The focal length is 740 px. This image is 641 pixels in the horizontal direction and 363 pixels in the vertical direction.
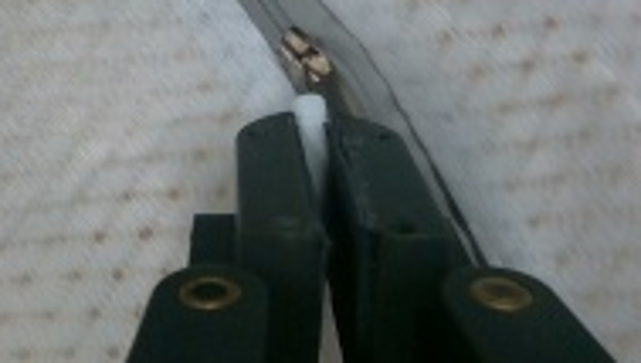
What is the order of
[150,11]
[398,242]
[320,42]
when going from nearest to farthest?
1. [398,242]
2. [320,42]
3. [150,11]

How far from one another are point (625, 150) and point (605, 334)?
1.08 inches

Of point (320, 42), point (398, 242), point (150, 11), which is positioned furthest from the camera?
point (150, 11)

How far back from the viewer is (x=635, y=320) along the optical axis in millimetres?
115

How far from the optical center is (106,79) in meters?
0.118

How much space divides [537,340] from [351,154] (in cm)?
3.1

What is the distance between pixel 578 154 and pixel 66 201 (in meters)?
0.080

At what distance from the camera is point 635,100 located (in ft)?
0.383

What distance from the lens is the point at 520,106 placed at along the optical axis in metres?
0.117

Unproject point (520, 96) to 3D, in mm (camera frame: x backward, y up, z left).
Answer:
(-117, 13, -31)

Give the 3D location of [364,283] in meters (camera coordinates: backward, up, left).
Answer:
(-0.076, -0.010, -0.004)

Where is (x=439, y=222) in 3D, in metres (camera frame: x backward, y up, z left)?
(-0.078, -0.004, -0.012)

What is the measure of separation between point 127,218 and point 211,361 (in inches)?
2.00

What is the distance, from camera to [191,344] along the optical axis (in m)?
0.064

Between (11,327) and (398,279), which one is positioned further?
(11,327)

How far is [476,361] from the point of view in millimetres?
66

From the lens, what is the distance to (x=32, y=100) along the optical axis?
117 mm

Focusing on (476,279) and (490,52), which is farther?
(490,52)

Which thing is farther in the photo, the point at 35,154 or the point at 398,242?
the point at 35,154

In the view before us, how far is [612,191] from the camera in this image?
0.116 meters

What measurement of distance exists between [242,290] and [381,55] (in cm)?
4.2

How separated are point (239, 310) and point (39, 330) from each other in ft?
0.197

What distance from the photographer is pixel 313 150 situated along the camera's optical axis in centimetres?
9.5
